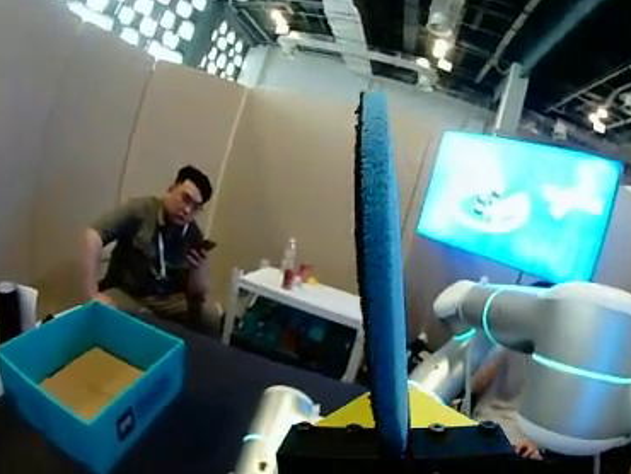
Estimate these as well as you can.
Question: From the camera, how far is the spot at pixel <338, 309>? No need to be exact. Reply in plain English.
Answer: The range from the camera to the spot at pixel <338, 309> is 1.9 m.

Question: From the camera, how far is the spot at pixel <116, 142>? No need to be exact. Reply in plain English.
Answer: The range from the camera to the spot at pixel <116, 142> is 2.2 m.

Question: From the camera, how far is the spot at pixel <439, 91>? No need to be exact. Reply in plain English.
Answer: The range from the camera to the spot at pixel <439, 91> is 6.8 m.

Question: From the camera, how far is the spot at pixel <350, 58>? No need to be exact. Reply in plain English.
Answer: The range from the camera to the spot at pixel <350, 58> is 6.8 m.

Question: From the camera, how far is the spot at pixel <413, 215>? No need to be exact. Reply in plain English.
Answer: The range from the camera to the spot at pixel <413, 215> is 2.2 m.

